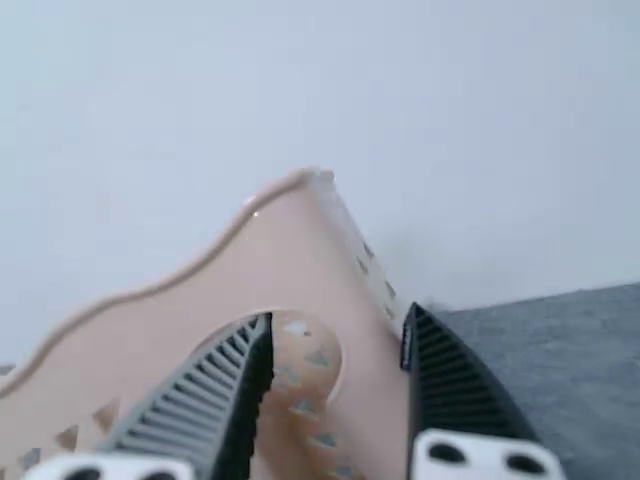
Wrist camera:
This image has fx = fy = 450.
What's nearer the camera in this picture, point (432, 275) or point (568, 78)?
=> point (568, 78)
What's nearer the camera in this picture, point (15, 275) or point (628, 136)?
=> point (628, 136)
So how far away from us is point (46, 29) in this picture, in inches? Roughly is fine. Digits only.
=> 14
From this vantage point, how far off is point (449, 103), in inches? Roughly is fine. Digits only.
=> 13
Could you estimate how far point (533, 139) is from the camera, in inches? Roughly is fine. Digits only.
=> 13
